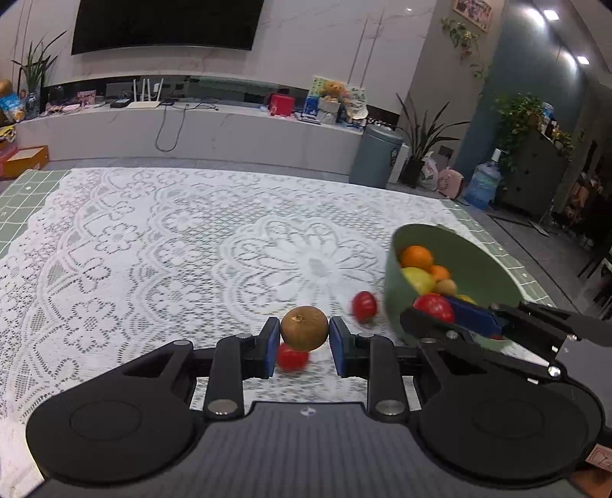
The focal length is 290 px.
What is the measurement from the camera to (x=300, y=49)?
150.4cm

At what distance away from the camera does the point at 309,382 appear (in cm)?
23.8

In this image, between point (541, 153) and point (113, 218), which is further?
point (541, 153)

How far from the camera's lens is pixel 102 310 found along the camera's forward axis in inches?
9.11

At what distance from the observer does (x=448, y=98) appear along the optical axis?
1.909 metres

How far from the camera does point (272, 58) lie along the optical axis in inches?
59.32

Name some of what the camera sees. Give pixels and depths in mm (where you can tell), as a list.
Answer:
- bowl (394, 285): 277 mm
- white lace cloth (152, 249)
- round brown fruit (303, 326): 147 mm

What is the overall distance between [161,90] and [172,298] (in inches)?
69.41

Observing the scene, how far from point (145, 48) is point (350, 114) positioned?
57.62 inches

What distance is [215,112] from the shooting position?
143.1 cm

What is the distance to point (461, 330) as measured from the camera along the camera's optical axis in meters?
0.143

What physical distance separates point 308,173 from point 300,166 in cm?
8.2

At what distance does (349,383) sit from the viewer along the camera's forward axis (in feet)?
0.805

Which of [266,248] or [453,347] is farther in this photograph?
[266,248]

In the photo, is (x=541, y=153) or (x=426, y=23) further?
(x=541, y=153)

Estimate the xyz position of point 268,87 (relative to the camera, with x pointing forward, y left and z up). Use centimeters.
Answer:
(166.7, 26.1, 112.6)

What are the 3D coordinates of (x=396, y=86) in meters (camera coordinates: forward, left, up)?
(1.797, -0.664, 1.267)

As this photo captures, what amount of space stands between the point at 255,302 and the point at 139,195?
286 mm
